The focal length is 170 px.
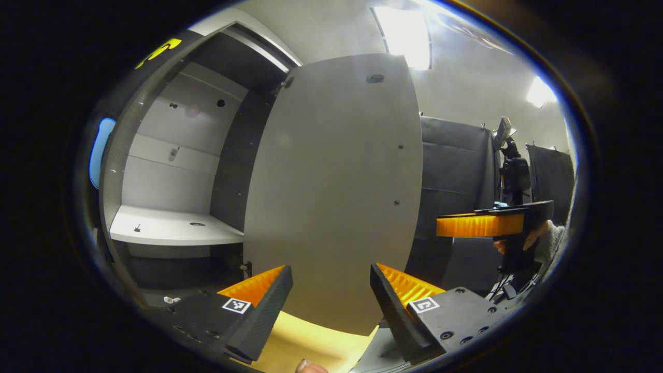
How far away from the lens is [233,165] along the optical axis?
0.449 meters

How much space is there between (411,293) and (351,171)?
0.738 feet

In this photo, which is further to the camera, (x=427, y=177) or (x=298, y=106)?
(x=427, y=177)

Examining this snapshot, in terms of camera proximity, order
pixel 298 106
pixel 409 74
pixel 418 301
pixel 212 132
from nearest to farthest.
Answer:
pixel 418 301 → pixel 409 74 → pixel 298 106 → pixel 212 132

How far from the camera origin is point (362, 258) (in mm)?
242

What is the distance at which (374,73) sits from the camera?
28.0 cm

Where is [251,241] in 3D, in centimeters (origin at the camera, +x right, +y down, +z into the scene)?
(-19.2, 14.7, 35.8)

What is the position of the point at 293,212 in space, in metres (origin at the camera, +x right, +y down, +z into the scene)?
(-0.070, 0.052, 0.314)

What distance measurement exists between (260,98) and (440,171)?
1.234m

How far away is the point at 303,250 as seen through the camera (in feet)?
0.960

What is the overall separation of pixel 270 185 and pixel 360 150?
0.212 m

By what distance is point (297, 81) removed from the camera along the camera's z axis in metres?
0.385

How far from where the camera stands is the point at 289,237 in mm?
311

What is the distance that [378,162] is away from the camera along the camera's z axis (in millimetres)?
254

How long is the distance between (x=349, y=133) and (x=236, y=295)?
0.991 ft

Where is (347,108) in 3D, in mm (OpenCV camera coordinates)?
(36, -184, 295)

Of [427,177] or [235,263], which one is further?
[427,177]

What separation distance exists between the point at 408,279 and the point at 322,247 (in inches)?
7.68

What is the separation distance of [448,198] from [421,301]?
1243mm

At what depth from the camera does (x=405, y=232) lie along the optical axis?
0.719 ft

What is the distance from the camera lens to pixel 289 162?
339 mm

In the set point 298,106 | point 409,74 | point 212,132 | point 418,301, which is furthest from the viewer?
point 212,132
